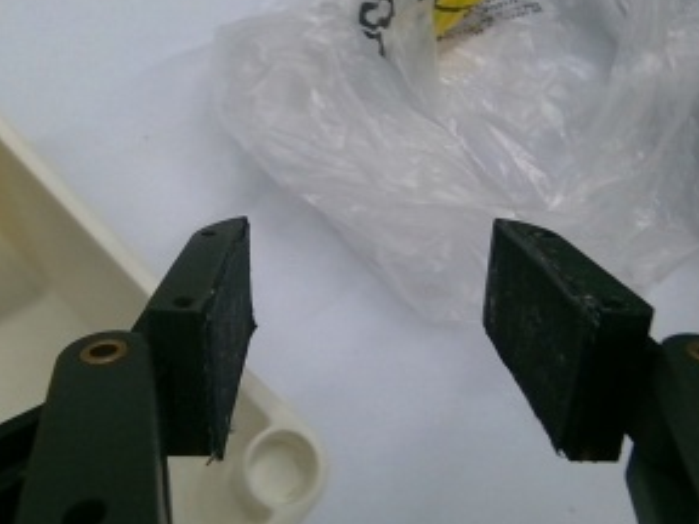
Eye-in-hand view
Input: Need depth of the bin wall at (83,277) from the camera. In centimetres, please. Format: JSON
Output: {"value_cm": 15.5}
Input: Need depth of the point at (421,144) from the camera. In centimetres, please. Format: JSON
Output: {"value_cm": 21.4}
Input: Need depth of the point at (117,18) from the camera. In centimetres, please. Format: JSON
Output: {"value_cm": 26.9}
